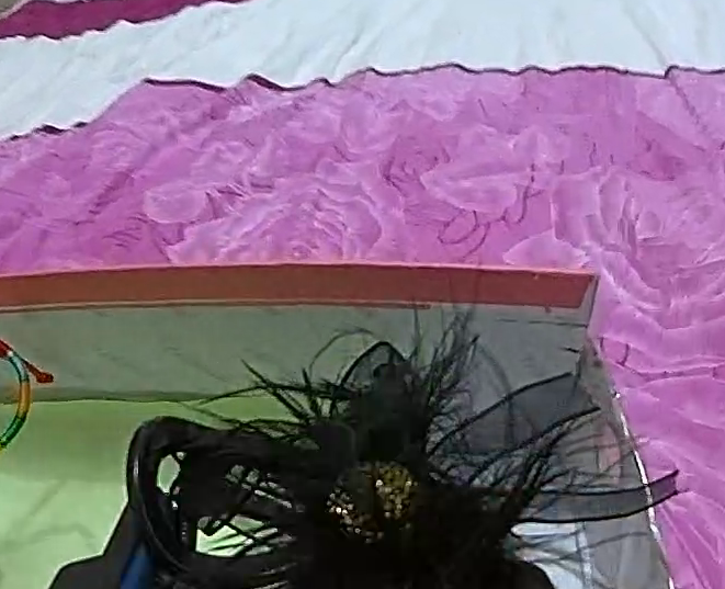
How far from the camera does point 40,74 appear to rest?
25.08 inches

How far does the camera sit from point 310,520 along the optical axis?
0.345 ft

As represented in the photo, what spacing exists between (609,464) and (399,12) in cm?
49.0

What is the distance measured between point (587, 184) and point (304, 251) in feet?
0.459

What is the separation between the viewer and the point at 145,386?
0.219 meters

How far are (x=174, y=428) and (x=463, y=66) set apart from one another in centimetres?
39.2

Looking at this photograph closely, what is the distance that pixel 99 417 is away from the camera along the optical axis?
235 millimetres

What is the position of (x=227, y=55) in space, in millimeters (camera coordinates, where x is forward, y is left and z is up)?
(518, 106, 196)

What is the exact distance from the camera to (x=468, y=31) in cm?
50.8

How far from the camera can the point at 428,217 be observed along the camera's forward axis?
310mm

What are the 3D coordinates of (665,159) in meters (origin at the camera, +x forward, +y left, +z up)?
(0.332, -0.163, 0.073)

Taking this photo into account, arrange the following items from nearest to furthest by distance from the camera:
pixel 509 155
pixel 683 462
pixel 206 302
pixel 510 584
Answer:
1. pixel 510 584
2. pixel 206 302
3. pixel 683 462
4. pixel 509 155

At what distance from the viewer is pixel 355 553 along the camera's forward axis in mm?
102

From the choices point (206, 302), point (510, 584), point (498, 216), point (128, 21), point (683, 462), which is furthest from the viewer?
point (128, 21)

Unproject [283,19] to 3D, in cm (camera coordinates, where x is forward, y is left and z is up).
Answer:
(57.3, 6.7, 25.0)

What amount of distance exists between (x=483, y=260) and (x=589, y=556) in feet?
0.459

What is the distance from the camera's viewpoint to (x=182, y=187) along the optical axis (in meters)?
0.365

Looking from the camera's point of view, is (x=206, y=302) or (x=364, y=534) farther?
(x=206, y=302)

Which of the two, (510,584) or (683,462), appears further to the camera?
(683,462)

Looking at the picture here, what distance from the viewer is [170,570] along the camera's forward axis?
9.8 cm

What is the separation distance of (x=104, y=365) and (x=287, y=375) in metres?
0.064

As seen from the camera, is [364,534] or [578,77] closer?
[364,534]

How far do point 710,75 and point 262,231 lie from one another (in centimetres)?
34.0
